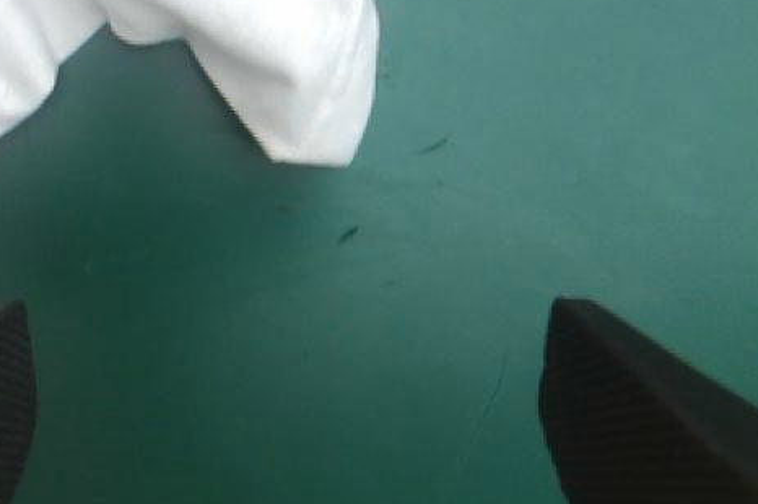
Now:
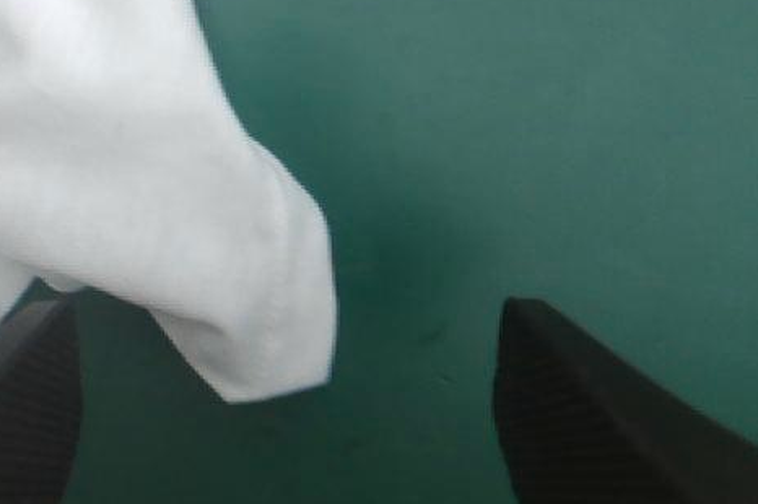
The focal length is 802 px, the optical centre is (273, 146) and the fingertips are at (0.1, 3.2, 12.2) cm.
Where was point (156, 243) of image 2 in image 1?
out of view
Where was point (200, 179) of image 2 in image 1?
out of view
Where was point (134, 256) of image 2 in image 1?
out of view
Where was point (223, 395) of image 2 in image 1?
[270, 152]
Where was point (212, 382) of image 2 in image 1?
[264, 137]
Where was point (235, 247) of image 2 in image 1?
[319, 11]
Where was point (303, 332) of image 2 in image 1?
[348, 106]
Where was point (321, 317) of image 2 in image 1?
[363, 98]
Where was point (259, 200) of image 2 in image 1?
out of view
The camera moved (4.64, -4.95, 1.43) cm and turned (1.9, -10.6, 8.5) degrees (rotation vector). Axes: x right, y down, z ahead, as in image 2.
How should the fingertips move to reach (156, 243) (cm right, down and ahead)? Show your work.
Same point in image 1: out of view, so can't triangulate
Depth by eye ≈ 17.1 cm
Right of the camera = (x - centre x) × depth / focal length = (156 - 273) × 17.1 / 802 = -2.5 cm
Down from the camera = (y - centre y) × depth / focal length = (243 - 146) × 17.1 / 802 = 2.1 cm
From the fingertips = (right, down, depth) - fingertips = (-2.5, 2.1, 17.1) - (0.1, 3.2, 12.2) = (-2.6, -1.1, 4.9) cm
Is that point where the fingertips would close? no
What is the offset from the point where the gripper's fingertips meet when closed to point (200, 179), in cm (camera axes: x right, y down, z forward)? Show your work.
Same point in image 1: out of view, so can't triangulate
Depth by eye ≈ 17.1 cm
Right of the camera = (x - centre x) × depth / focal length = (200 - 273) × 17.1 / 802 = -1.6 cm
Down from the camera = (y - centre y) × depth / focal length = (179 - 146) × 17.1 / 802 = 0.7 cm
From the fingertips = (right, down, depth) - fingertips = (-1.6, 0.7, 17.1) - (0.1, 3.2, 12.2) = (-1.7, -2.5, 4.9) cm
Is that point where the fingertips would close? no
